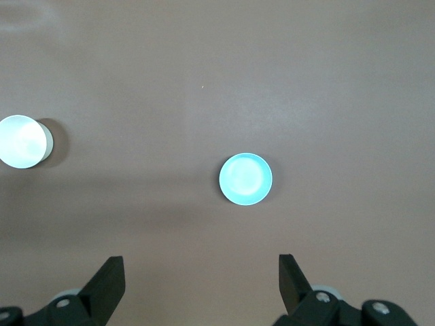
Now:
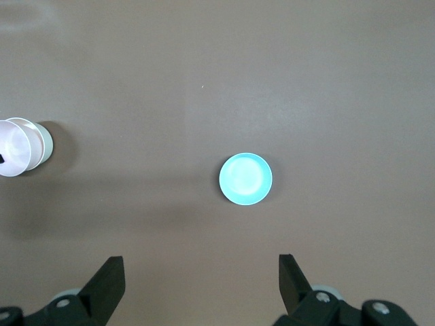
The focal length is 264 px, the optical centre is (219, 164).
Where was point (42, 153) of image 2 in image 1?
[44, 151]
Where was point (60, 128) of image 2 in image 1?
[60, 127]
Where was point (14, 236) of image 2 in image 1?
[13, 236]
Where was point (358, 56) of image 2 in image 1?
[358, 57]
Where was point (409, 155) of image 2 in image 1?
[409, 155]
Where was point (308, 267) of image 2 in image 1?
[308, 268]
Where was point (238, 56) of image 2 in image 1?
[238, 56]
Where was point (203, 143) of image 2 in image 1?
[203, 143]
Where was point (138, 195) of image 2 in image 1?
[138, 195]
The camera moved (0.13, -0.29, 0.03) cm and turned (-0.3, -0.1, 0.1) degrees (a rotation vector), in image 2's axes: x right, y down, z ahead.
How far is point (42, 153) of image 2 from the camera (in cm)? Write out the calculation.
In image 1: (44, 151)
Lens distortion: small
With the camera's turn undone = (44, 151) rotated by (0.3, 0.1, -0.1) degrees = (45, 150)
Parallax in x = 45 - 42 = 3 px, too small to triangulate
Estimated depth: about 60.4 cm
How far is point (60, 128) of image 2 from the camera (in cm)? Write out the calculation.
In image 1: (60, 127)
Lens distortion: small
With the camera's turn undone = (60, 127) rotated by (0.3, 0.1, -0.1) degrees = (60, 126)
Parallax in y = 126 - 128 = -2 px, too small to triangulate
Estimated depth: about 63.1 cm
